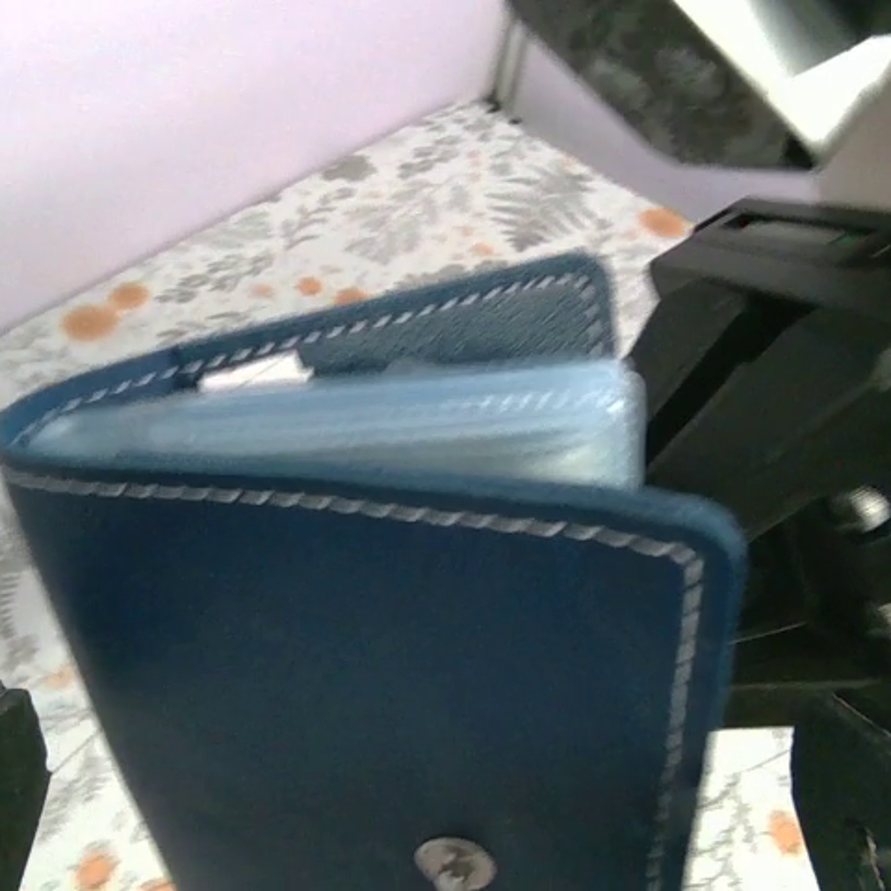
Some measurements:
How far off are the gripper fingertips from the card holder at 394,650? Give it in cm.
1.9 cm
